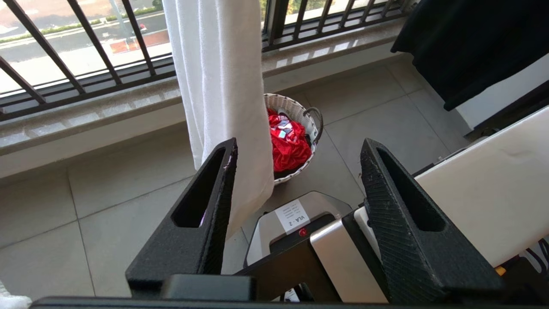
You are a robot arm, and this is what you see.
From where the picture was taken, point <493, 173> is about 21.9 cm away.
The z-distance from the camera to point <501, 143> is 20.6 cm.
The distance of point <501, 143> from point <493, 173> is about 2.7 cm.
